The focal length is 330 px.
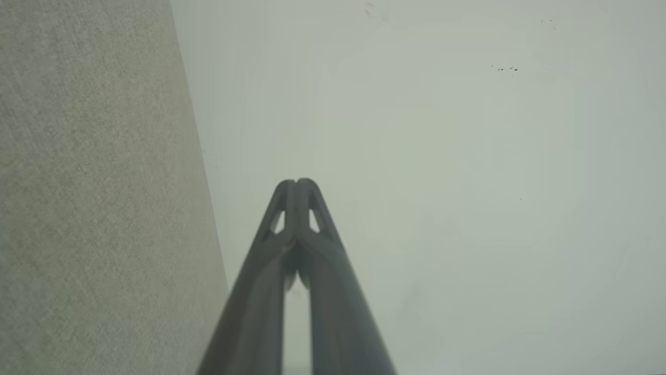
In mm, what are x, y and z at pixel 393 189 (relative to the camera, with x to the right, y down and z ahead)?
(132, 3, 744)

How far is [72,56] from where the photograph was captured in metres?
0.17

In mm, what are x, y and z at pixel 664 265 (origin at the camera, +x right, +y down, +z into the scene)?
(836, 198, 859)

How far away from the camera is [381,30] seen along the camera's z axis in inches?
21.18

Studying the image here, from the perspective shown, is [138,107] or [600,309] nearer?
[138,107]

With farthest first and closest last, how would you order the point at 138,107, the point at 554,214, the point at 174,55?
the point at 554,214, the point at 174,55, the point at 138,107

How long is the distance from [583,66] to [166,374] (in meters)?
0.78

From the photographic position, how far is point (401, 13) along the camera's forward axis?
52.3cm

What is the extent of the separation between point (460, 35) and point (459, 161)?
0.26 m

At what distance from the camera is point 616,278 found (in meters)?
0.89

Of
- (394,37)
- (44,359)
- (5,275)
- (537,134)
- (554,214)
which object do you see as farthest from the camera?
(554,214)

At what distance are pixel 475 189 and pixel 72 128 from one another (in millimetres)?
742

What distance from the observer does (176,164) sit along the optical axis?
0.33 meters

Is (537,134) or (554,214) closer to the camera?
(537,134)

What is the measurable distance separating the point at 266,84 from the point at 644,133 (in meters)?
0.77

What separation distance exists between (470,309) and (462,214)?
1.073 ft

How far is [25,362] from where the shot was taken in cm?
15.4

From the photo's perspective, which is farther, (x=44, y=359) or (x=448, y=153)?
(x=448, y=153)

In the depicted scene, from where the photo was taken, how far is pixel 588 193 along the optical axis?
2.554 feet

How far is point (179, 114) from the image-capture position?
0.34 m

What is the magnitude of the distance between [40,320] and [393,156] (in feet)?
2.02

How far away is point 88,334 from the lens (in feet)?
0.66

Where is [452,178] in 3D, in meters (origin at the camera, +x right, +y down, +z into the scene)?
(0.256, -0.021, 0.732)
